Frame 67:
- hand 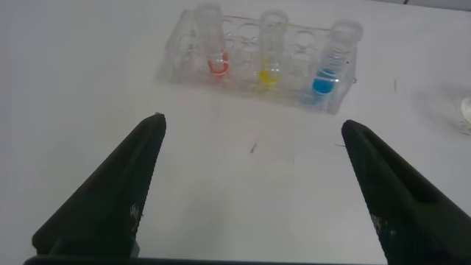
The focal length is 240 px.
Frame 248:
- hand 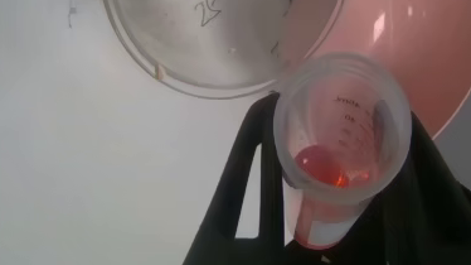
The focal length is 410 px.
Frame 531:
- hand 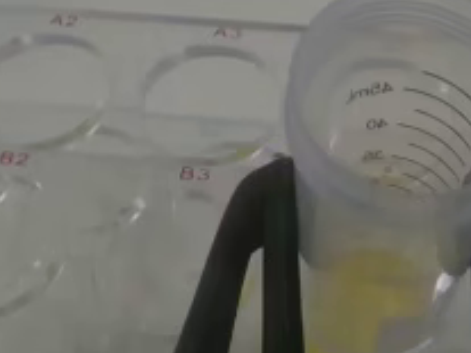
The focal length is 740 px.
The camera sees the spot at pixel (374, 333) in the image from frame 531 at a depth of 12.9 centimetres.
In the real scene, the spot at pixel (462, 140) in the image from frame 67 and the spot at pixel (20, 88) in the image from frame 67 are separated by 67.7 centimetres, point to point.
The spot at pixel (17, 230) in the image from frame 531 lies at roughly 21.7 centimetres from the camera.
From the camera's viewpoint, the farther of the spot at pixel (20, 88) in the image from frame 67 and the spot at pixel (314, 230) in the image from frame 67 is the spot at pixel (20, 88) in the image from frame 67.
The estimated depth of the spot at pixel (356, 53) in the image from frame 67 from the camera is 38.0 centimetres.
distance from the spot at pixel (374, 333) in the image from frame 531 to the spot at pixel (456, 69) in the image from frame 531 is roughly 4.9 centimetres
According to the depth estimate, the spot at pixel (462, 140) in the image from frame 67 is 30.8 centimetres from the camera.
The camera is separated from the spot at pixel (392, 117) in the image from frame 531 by 11.9 centimetres.
